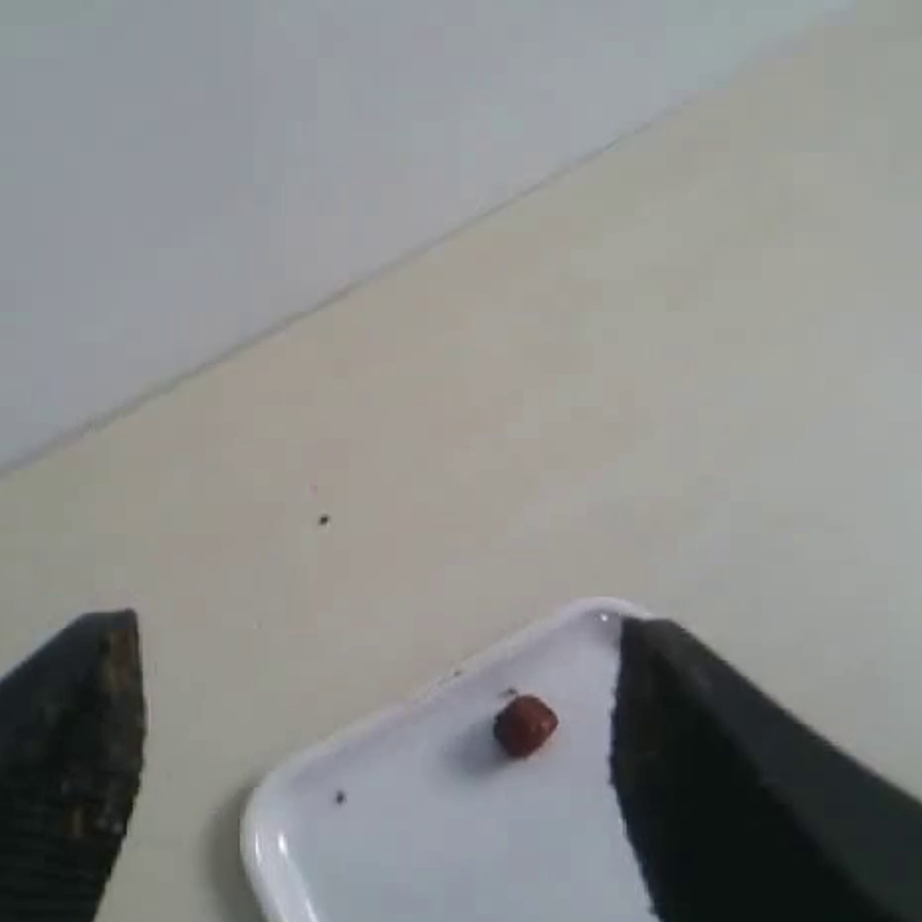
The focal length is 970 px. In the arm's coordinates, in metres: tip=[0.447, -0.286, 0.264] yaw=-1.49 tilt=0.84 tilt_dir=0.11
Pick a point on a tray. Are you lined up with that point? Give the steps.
Tray: pixel (421, 867)
Where the gripper would land if lowered vertically: (400, 857)
Error right in the image ≈ 0.008 m
Error up in the image ≈ -0.004 m
Image right, in the arm's axes = (cos(yaw), sin(yaw)) = (cos(-1.49), sin(-1.49)) = (0.081, -0.997)
Image up, in the arm's axes = (-sin(yaw), cos(yaw)) = (0.997, 0.081)
Move = error right × image right + error up × image up = 0.008 × (0.081, -0.997) + (-0.004) × (0.997, 0.081) = (-0.003, -0.008) m
Goal = tip + move = (0.447, -0.286) + (-0.003, -0.008) = (0.444, -0.294) m
Length of the move = √((-0.003)² + (-0.008)²) = 0.009 m
Lined up (within 0.02 m)? 0.009 < 0.02, so yes
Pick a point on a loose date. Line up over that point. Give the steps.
Loose date: pixel (524, 726)
Where the gripper would land if lowered vertically: (400, 857)
Error right in the image ≈ 0.048 m
Error up in the image ≈ 0.044 m
Image right, in the arm's axes = (cos(yaw), sin(yaw)) = (cos(-1.49), sin(-1.49)) = (0.081, -0.997)
Image up, in the arm's axes = (-sin(yaw), cos(yaw)) = (0.997, 0.081)
Move = error right × image right + error up × image up = 0.048 × (0.081, -0.997) + 0.044 × (0.997, 0.081) = (0.048, -0.044) m
Goal = tip + move = (0.447, -0.286) + (0.048, -0.044) = (0.495, -0.330) m
Length of the move = √(0.048² + (-0.044)²) = 0.065 m
Lined up before moving (within 0.02 m)? 0.065 ≥ 0.02, so no
